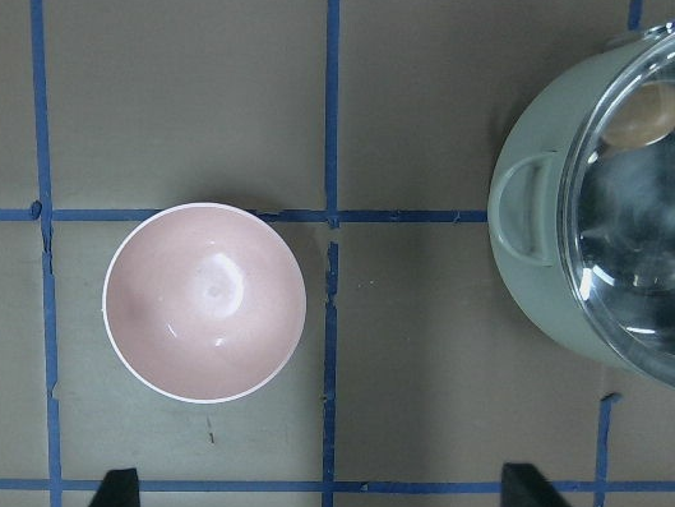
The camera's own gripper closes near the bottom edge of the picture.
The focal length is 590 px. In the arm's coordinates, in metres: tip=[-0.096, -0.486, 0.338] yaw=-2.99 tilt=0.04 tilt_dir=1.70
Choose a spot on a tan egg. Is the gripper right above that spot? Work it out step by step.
Tan egg: at (642, 120)
Spot straight below the gripper: (286, 289)
Error right in the image ≈ 0.249 m
Error up in the image ≈ 0.124 m
Image right, in the arm's axes = (cos(yaw), sin(yaw)) = (cos(-2.99), sin(-2.99)) = (-0.989, -0.151)
Image up, in the arm's axes = (-sin(yaw), cos(yaw)) = (0.151, -0.989)
Move = error right × image right + error up × image up = 0.249 × (-0.989, -0.151) + 0.124 × (0.151, -0.989) = (-0.228, -0.160) m
New position = tip + move = (-0.096, -0.486) + (-0.228, -0.160) = (-0.324, -0.646) m
Distance to move = √((-0.228)² + (-0.160)²) = 0.279 m
Lined up (within 0.02 m)? 0.279 ≥ 0.02, so no
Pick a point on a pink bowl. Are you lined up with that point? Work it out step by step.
Pink bowl: at (206, 296)
Spot straight below the gripper: (286, 289)
Error right in the image ≈ -0.065 m
Error up in the image ≈ -0.010 m
Image right, in the arm's axes = (cos(yaw), sin(yaw)) = (cos(-2.99), sin(-2.99)) = (-0.989, -0.151)
Image up, in the arm's axes = (-sin(yaw), cos(yaw)) = (0.151, -0.989)
Move = error right × image right + error up × image up = -0.065 × (-0.989, -0.151) + (-0.010) × (0.151, -0.989) = (0.063, 0.020) m
New position = tip + move = (-0.096, -0.486) + (0.063, 0.020) = (-0.033, -0.466) m
Distance to move = √(0.063² + 0.020²) = 0.066 m
Lined up (within 0.02 m)? 0.066 ≥ 0.02, so no
